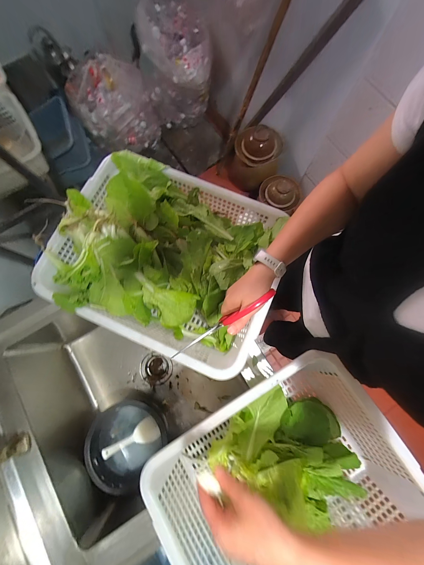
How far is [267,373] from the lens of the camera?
1.772 feet

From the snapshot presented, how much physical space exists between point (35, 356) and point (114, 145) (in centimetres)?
134.2

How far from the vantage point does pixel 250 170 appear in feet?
4.49

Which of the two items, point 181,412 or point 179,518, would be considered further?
point 181,412

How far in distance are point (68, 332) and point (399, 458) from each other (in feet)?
3.14

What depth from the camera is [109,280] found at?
47.0cm

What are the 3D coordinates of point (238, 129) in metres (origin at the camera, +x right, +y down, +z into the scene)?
(0.168, -0.963, 1.373)

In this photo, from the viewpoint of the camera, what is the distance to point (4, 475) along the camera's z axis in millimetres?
502

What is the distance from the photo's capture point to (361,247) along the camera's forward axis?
256 millimetres

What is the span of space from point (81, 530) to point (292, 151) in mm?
1801

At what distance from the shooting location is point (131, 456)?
0.68 metres

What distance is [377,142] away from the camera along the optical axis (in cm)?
26.5

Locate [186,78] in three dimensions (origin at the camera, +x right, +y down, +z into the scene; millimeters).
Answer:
(-145, -1153, 1235)

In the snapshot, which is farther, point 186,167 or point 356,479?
point 186,167

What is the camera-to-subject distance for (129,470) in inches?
26.01

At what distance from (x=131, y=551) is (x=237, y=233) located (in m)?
0.74

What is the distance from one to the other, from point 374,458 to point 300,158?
4.938 ft

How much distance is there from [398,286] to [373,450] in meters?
0.44

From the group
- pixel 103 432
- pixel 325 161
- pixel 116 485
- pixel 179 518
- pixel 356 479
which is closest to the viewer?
pixel 179 518

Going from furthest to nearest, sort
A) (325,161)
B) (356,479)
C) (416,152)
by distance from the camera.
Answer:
(325,161)
(356,479)
(416,152)

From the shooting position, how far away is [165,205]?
19.11 inches

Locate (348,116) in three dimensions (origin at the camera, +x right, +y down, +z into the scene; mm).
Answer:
(579, -702, 923)

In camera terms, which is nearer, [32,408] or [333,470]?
[333,470]
